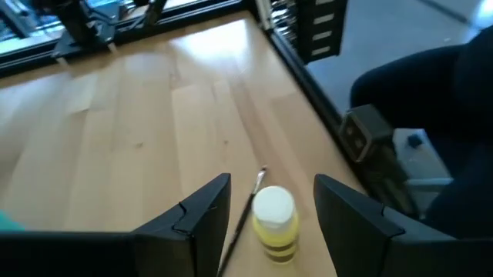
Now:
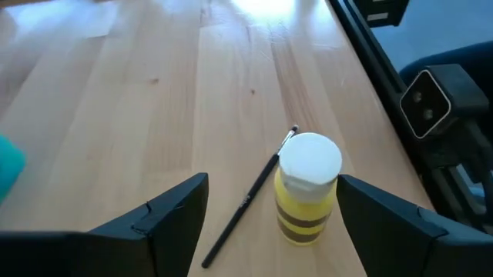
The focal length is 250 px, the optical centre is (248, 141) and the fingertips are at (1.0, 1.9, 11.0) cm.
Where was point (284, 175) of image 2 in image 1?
[258, 220]
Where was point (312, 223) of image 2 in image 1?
[286, 247]
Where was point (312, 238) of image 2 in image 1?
[290, 257]
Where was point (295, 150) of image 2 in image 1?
[261, 200]
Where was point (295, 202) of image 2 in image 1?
[271, 236]
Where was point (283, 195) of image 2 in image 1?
[261, 232]
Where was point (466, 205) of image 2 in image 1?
[400, 207]
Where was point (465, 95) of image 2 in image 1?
[377, 128]
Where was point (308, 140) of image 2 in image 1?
[270, 192]
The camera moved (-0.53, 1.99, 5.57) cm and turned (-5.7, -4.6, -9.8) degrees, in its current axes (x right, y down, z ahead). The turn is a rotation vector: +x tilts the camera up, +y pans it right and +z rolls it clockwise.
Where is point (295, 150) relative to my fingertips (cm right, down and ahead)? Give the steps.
Match in image 1: (261, 200)
Lens distortion: small
With the camera's turn undone = (261, 200) rotated by (5.7, 4.6, 9.8) degrees = (273, 178)
Disparity in y = 178 - 150 = 28 px
Pixels from centre = 178 - 141 = 37 px
Depth = (focal length · move down - pixels from centre · move ahead) / disparity = (250 · 1.99 - 37 · 5.57) / 28 = (497.5 - 206.09) / 28 = 291.41 / 28 = 10.4 cm
Right of the camera = (x - centre x) · depth / focal length = (295 - 248) · 10.4 / 250 = 2.0 cm
Down from the camera = (y - centre y) · depth / focal length = (150 - 141) · 10.4 / 250 = 0.4 cm
Offset = (right, down, depth) - fingertips = (2.0, 0.4, 10.4) - (1.0, 1.9, 11.0) = (1.0, -1.5, -0.6) cm
Between the fingers? maybe
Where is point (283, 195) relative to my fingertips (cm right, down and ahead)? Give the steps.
Match in image 1: (261, 232)
Lens distortion: small, but there's too little parallax to triangulate reliably
Estimated depth ≈ 12.5 cm
Right of the camera = (x - centre x) · depth / focal length = (283 - 248) · 12.5 / 250 = 1.8 cm
Down from the camera = (y - centre y) · depth / focal length = (195 - 141) · 12.5 / 250 = 2.7 cm
Offset = (right, down, depth) - fingertips = (1.8, 2.7, 12.5) - (1.0, 1.9, 11.0) = (0.8, 0.8, 1.5) cm
Between the fingers? maybe
